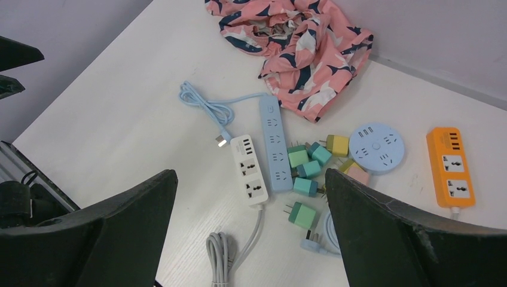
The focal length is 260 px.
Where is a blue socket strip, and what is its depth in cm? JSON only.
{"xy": [280, 176], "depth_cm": 53.7}
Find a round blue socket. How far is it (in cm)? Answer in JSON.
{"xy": [375, 143], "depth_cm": 53.5}
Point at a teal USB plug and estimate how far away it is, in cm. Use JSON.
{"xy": [319, 153], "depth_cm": 53.3}
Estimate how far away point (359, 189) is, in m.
0.106
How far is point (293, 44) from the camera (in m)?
0.631
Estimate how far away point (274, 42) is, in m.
0.688
